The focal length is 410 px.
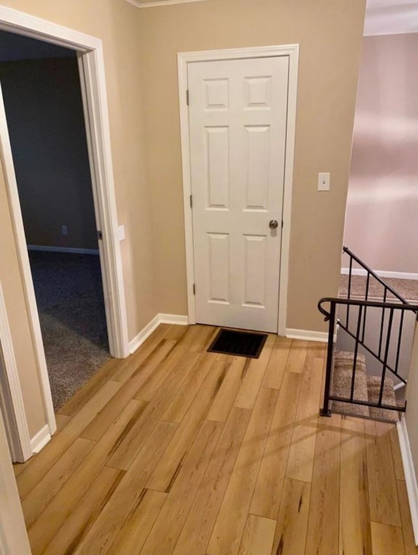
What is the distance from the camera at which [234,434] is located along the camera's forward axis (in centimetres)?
226

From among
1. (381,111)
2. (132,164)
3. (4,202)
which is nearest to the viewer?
(4,202)

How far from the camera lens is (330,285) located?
3.08 metres

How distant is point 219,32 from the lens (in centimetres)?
280

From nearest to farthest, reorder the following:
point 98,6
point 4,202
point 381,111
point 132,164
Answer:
point 4,202 → point 98,6 → point 132,164 → point 381,111

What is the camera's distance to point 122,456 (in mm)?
2113

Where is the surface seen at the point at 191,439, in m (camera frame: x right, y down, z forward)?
(-0.09, 0.87, 2.22)

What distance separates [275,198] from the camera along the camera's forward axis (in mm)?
3025

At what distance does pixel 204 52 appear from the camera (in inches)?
113

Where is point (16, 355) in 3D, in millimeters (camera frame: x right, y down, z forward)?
(-929, 376, 1992)

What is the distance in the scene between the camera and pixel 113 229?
9.02ft

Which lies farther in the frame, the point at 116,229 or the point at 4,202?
the point at 116,229

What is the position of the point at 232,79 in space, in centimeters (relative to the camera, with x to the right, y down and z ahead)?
(16, -138, 288)

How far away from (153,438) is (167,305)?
1.48 metres

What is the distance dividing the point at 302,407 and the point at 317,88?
2051 millimetres

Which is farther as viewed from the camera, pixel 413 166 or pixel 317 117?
pixel 413 166

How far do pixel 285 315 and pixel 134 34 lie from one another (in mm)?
2324

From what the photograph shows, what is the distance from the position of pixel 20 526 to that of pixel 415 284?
4504mm

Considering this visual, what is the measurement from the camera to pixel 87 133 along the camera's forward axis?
2.60 m

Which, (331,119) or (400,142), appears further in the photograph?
(400,142)

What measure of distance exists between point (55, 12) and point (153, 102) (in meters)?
1.06

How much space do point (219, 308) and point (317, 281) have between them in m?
0.84

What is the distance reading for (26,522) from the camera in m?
1.75
